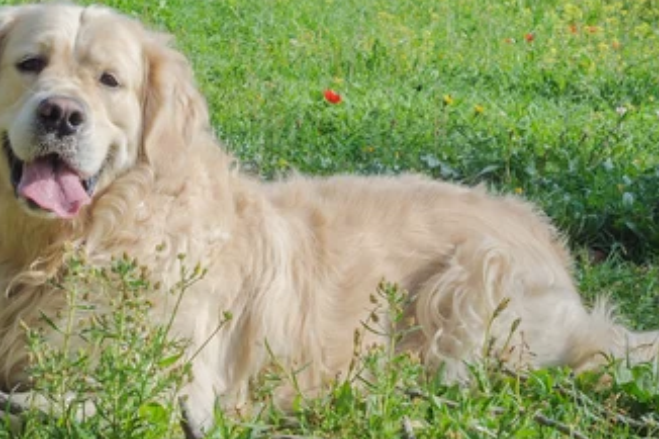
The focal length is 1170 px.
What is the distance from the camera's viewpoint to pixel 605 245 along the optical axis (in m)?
5.30

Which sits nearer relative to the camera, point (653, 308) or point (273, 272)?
point (273, 272)

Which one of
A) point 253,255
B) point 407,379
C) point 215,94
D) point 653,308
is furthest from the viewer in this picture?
point 215,94

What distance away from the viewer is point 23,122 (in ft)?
11.1

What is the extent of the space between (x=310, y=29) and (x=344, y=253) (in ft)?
15.3

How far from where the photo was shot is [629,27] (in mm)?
9226

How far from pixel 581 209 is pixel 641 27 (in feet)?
13.1

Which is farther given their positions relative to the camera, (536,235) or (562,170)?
(562,170)

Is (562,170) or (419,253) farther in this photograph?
(562,170)

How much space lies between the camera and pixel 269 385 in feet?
11.7

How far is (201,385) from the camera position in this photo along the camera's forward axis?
11.4 feet

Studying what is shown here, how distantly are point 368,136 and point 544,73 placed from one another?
6.73 ft

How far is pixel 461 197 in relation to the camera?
4373 millimetres

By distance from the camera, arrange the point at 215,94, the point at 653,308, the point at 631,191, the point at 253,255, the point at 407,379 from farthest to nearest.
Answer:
the point at 215,94 > the point at 631,191 > the point at 653,308 > the point at 253,255 > the point at 407,379

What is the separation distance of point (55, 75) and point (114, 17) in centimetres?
35

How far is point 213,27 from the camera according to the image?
816 centimetres

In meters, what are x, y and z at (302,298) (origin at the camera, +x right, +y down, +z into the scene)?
(-0.09, 0.26, 3.86)

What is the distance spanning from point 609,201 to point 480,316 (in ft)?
5.49

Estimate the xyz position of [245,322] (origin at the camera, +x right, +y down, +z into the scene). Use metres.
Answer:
(-0.27, 0.33, 3.75)

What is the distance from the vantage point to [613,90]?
760 cm

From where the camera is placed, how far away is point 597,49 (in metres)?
8.47

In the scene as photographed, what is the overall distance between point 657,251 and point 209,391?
8.38ft

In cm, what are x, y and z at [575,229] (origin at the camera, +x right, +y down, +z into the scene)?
(111, 4, 532)
